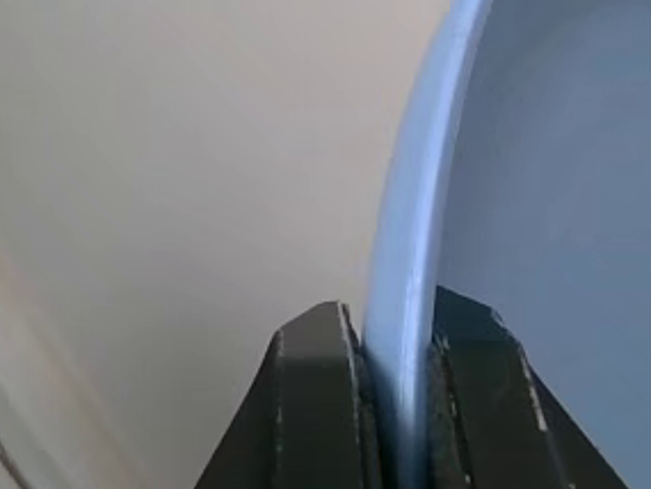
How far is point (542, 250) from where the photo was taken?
130mm

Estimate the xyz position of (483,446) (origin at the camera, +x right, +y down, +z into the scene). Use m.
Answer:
(0.012, 0.015, 0.069)

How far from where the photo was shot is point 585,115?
14.0 cm

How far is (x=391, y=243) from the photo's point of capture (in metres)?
0.085

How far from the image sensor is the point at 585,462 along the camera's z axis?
0.227ft

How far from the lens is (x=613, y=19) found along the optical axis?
144 mm

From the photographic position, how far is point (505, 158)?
126mm

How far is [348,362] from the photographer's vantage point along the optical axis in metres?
0.076

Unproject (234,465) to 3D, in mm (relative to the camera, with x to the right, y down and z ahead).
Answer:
(-7, 17, 70)

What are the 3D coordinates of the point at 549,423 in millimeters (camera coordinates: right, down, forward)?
(18, 14, 71)

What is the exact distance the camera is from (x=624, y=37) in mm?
147

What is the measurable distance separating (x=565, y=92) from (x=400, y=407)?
0.077 metres

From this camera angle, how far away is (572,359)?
13.2 centimetres

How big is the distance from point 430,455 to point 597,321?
0.072 m
